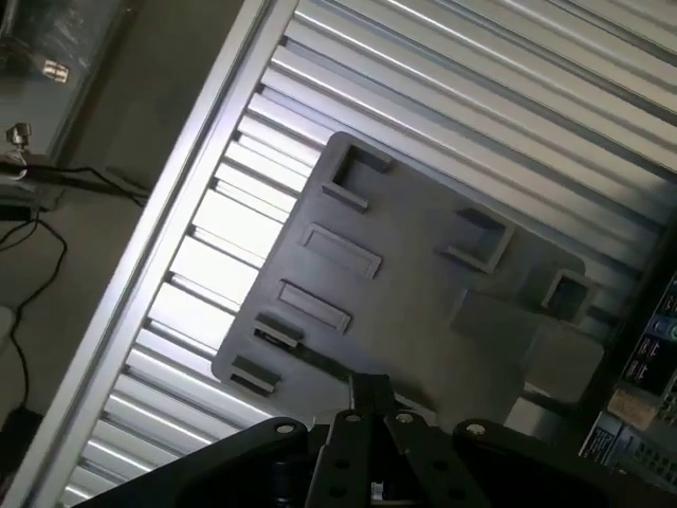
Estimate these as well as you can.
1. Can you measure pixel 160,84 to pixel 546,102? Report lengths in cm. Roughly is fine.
114 cm
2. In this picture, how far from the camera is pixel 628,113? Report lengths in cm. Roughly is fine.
32 cm
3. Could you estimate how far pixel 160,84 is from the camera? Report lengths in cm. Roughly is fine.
116 cm
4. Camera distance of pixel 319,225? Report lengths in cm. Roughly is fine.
30 cm
